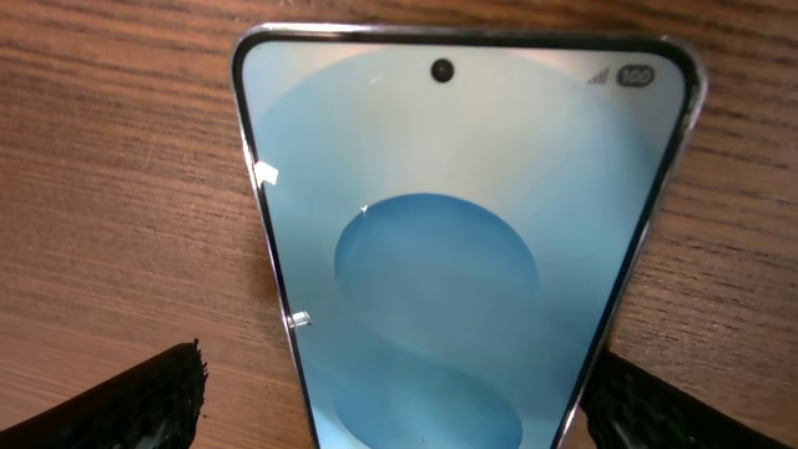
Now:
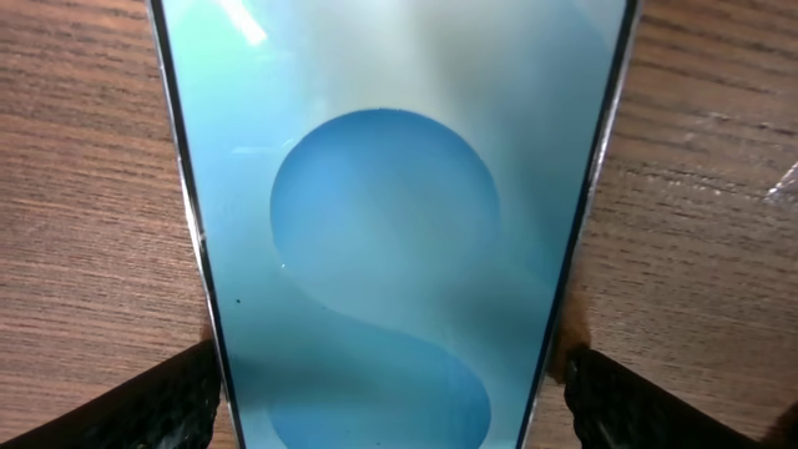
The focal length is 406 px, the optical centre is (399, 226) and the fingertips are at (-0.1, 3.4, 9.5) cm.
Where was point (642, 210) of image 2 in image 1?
[683, 277]
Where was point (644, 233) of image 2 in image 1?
[683, 297]
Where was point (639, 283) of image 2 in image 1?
[675, 339]
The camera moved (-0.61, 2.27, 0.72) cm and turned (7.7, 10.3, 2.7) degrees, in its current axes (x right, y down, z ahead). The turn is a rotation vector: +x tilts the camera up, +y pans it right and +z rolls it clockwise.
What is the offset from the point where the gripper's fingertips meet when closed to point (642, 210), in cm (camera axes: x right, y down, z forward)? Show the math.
Match in image 1: (683, 277)
Lens distortion: small
Corrected for the turn = (683, 277) rotated by (-7.7, -10.3, -2.7) degrees = (593, 315)
Disparity in y = 315 − 210 = 105 px
Pixels from centre = 315 − 226 = 89 px
Depth = (focal length × move down − pixels from centre × move ahead) / disparity = (406 × 2.27 − 89 × 0.72) / 105 = (921.62 − 64.08) / 105 = 857.54 / 105 = 8.2 cm
Right of the camera = (x − centre x) × depth / focal length = (642 − 399) × 8.2 / 406 = 4.9 cm
Down from the camera = (y − centre y) × depth / focal length = (210 − 226) × 8.2 / 406 = -0.3 cm
From the fingertips = (right, down, depth) − fingertips = (4.9, -0.3, 8.2) − (-0.1, 3.4, 9.5) = (5.0, -3.7, -1.3) cm
If I closed now, would that point be between the fingertips? no
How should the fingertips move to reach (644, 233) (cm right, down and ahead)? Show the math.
Match in image 1: (683, 297)
Lens distortion: small
Corrected for the turn = (683, 297) rotated by (-7.7, -10.3, -2.7) degrees = (596, 334)
Disparity in y = 334 − 233 = 101 px
Pixels from centre = 334 − 226 = 108 px
Depth = (focal length × move down − pixels from centre × move ahead) / disparity = (406 × 2.27 − 108 × 0.72) / 101 = (921.62 − 77.76) / 101 = 843.86 / 101 = 8.4 cm
Right of the camera = (x − centre x) × depth / focal length = (644 − 399) × 8.4 / 406 = 5.1 cm
Down from the camera = (y − centre y) × depth / focal length = (233 − 226) × 8.4 / 406 = 0.1 cm
From the fingertips = (right, down, depth) − fingertips = (5.1, 0.1, 8.4) − (-0.1, 3.4, 9.5) = (5.2, -3.3, -1.1) cm
If I closed now, would that point be between the fingertips? no
